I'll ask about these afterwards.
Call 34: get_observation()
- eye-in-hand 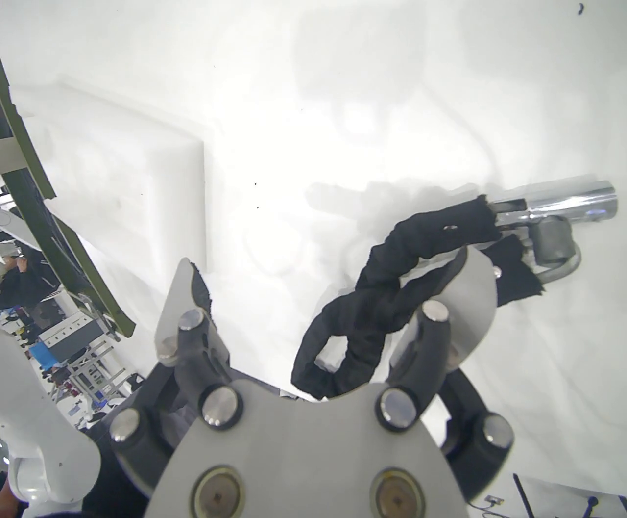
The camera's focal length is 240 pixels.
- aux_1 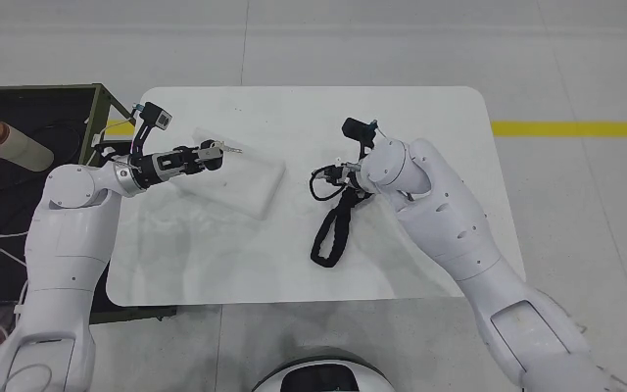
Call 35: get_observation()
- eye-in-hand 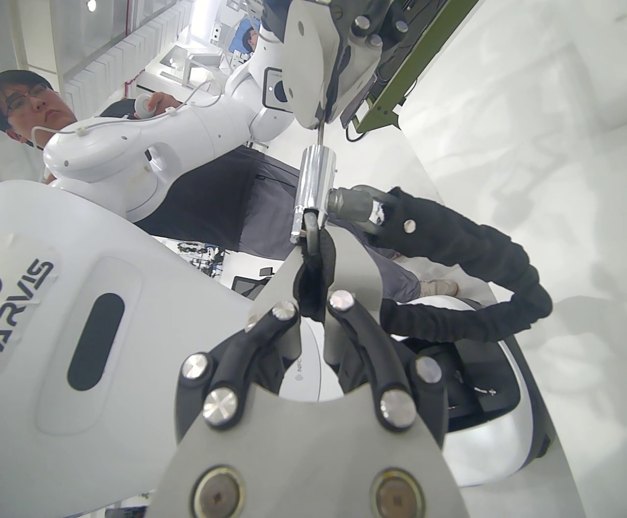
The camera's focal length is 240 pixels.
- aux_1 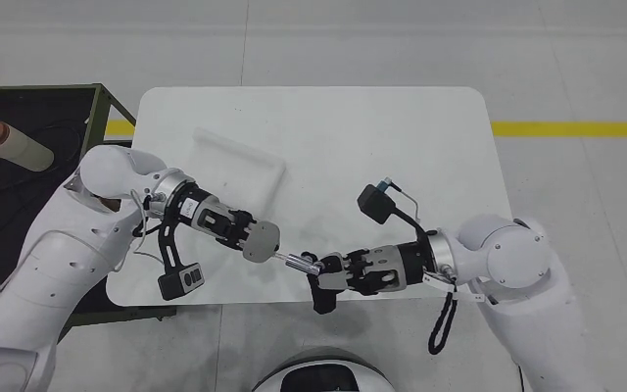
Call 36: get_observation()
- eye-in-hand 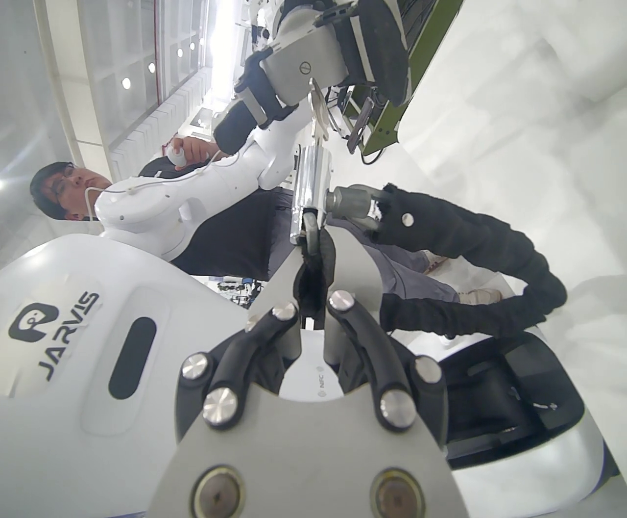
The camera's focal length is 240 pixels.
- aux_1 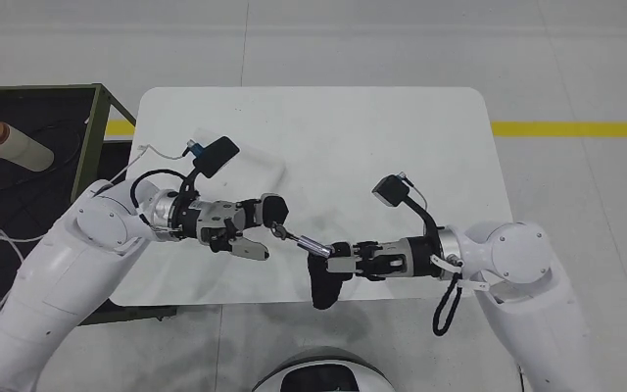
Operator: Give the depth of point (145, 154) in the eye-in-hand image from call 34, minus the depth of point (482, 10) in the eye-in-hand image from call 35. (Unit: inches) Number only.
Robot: -8.5
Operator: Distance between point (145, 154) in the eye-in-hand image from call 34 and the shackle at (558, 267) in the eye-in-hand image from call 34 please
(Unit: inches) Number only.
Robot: 9.8
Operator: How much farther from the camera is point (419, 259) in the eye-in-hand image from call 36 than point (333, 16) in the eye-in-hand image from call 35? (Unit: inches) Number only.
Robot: 42.3
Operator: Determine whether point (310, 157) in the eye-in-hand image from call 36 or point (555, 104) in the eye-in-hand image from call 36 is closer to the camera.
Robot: point (310, 157) in the eye-in-hand image from call 36
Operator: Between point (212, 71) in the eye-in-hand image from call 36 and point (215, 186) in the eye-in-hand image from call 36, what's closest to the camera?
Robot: point (215, 186) in the eye-in-hand image from call 36
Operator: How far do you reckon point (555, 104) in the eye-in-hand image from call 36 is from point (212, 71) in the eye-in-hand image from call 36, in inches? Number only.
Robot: 285.8
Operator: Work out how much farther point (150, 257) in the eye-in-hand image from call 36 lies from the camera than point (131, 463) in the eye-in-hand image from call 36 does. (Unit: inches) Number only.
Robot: 4.2
